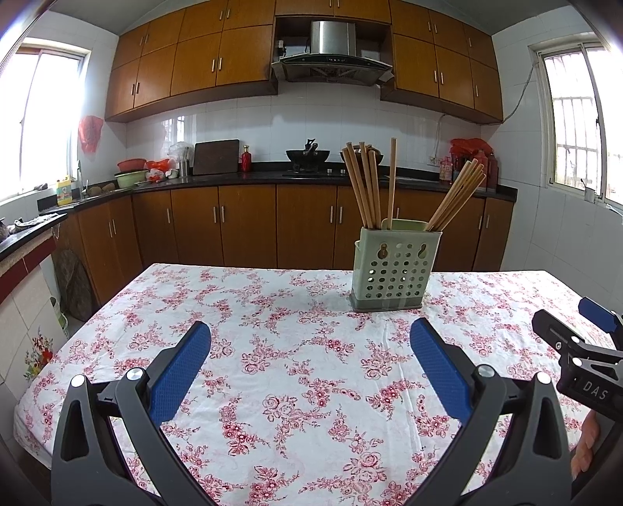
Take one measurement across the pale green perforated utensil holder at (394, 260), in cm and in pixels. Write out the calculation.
Real size ~ 15.3 cm
Opposite edges: (391, 310), (400, 219)
Apparent size = sqrt((400 - 391)**2 + (310 - 219)**2) = 91 px
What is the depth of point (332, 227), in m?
1.52
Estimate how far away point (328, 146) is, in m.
1.85
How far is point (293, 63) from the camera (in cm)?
125.2
